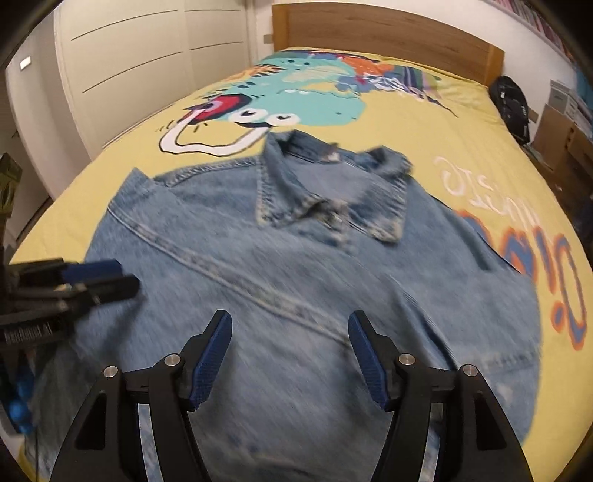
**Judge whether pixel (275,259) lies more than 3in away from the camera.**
yep

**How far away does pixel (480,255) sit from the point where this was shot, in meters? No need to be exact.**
0.16

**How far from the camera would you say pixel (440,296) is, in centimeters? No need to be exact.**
15

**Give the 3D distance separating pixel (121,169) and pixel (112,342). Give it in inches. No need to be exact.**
14

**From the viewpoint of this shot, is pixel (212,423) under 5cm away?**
nope

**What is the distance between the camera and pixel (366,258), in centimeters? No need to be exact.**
17

